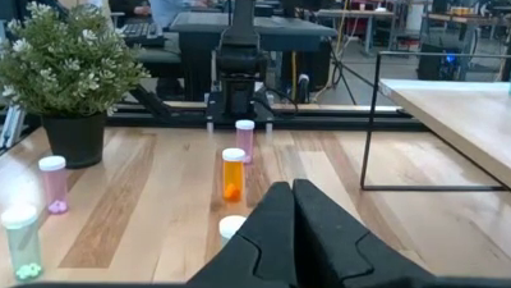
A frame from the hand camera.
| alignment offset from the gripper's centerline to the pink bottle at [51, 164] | left 23.6cm, then down 14.4cm |
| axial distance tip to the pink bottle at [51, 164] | 32.4cm |
